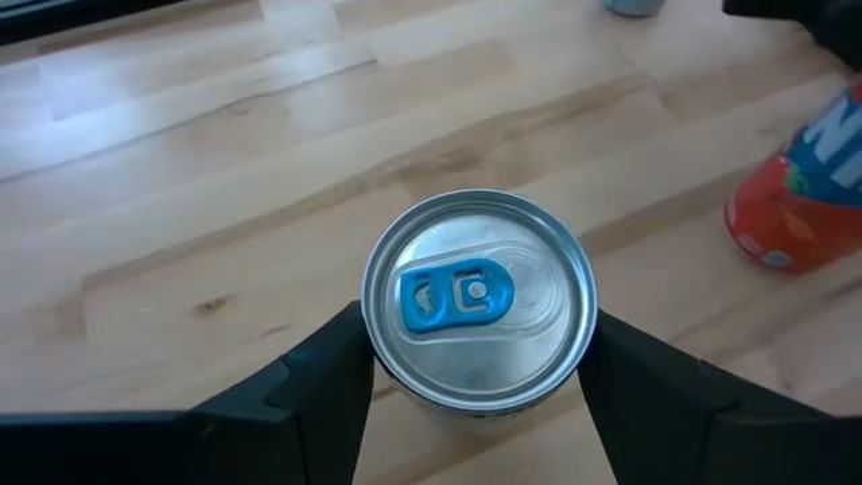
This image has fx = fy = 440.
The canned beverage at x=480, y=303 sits 1.5 centimetres from the gripper's fingertips.
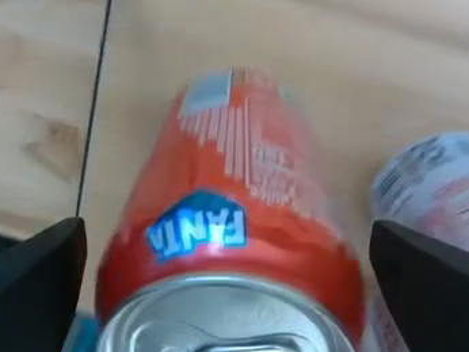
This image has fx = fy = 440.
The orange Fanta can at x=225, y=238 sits 2.7 centimetres from the gripper's fingertips.
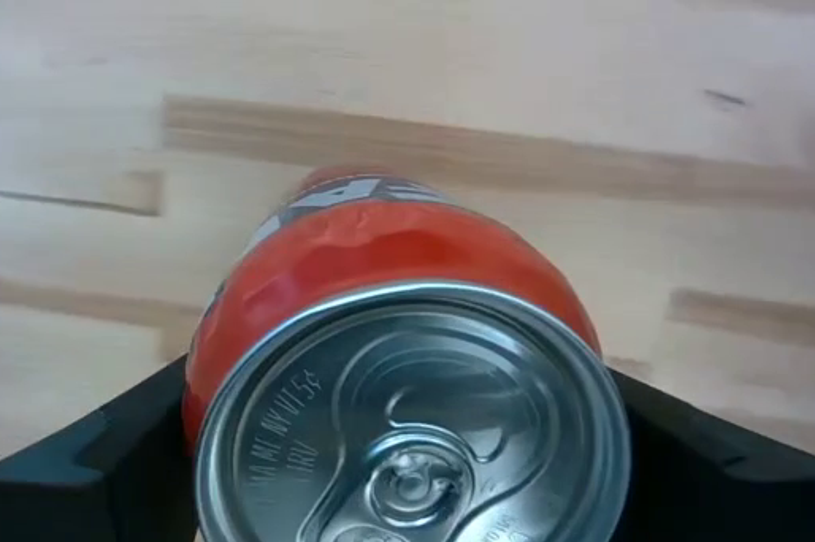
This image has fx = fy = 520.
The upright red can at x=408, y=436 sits 4.3 centimetres from the gripper's fingertips.
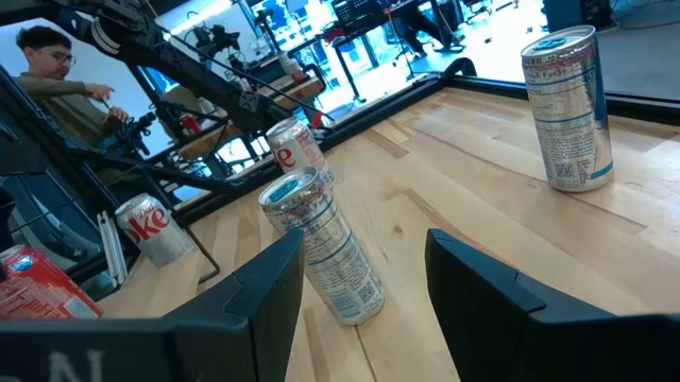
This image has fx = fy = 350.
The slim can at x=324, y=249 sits 15.5 centimetres from the gripper's fingertips.
